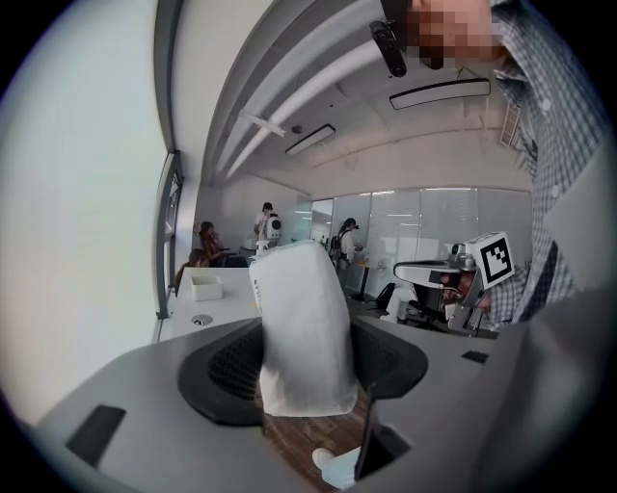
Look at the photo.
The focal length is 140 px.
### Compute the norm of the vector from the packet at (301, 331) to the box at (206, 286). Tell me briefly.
roughly 0.59 meters

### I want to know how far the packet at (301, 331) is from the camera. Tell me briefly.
About 0.07 meters from the camera.

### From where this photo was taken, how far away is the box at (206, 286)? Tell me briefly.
It's roughly 0.50 meters from the lens.

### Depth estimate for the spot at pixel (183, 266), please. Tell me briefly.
Looks like 1.37 meters.

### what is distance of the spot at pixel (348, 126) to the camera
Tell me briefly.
Roughly 2.40 meters.

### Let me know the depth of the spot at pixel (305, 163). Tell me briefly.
4.17 meters.

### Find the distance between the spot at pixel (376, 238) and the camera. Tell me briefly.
Its depth is about 3.03 meters.

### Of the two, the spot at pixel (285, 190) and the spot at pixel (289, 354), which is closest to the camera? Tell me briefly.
Should be the spot at pixel (289, 354).

